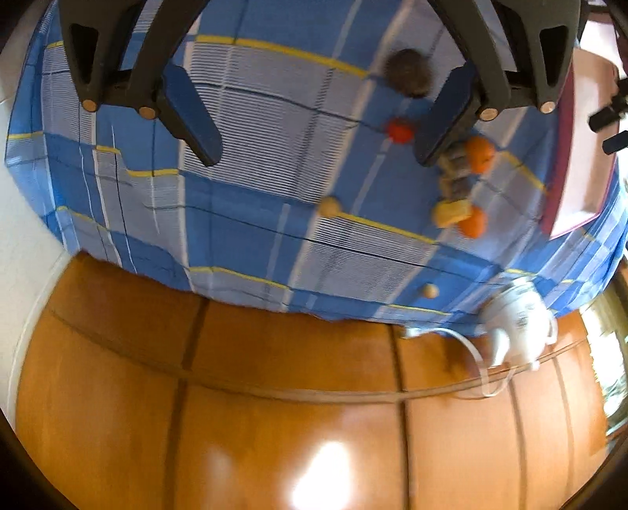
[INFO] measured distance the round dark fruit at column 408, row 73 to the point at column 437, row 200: 158 millimetres
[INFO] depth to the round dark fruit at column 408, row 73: 155 millimetres
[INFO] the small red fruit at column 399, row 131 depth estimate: 194 millimetres
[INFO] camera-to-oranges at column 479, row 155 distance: 189 millimetres
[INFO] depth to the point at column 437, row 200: 265 millimetres
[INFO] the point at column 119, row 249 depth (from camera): 327 millimetres
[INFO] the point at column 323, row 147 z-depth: 228 millimetres
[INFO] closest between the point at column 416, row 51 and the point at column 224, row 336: The point at column 416, row 51
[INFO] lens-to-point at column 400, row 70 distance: 154 millimetres
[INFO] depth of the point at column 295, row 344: 402 millimetres
